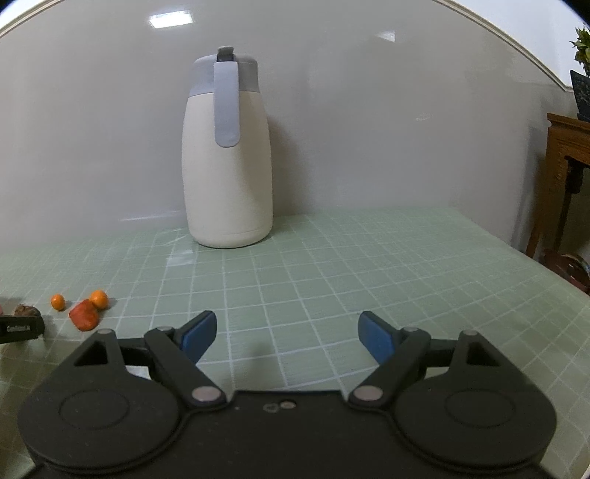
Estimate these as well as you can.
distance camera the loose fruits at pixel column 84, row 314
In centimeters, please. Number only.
20.4

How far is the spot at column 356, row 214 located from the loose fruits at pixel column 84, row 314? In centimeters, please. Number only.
46.1

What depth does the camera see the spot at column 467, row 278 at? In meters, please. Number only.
0.296

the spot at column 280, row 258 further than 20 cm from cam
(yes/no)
Yes

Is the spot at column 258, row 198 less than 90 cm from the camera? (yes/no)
Yes

